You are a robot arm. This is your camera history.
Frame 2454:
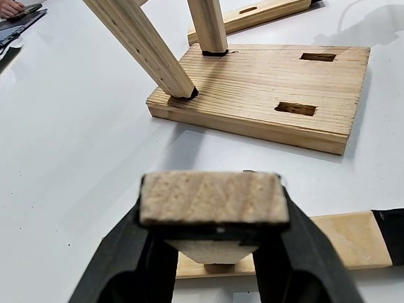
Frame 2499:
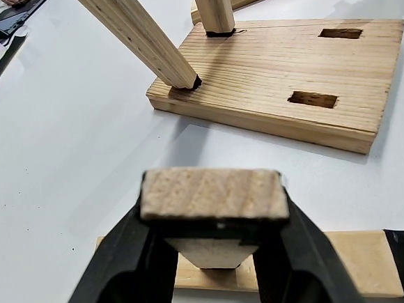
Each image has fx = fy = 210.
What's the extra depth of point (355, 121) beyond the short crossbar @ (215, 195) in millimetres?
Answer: 101
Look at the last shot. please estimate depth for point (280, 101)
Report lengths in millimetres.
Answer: 189
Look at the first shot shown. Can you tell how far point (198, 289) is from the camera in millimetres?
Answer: 156
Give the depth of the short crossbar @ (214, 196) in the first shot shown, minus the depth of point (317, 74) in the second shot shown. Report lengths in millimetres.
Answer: -133
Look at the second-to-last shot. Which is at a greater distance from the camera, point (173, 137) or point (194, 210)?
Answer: point (173, 137)
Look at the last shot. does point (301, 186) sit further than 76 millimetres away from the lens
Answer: Yep.
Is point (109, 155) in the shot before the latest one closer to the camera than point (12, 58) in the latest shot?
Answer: Yep.
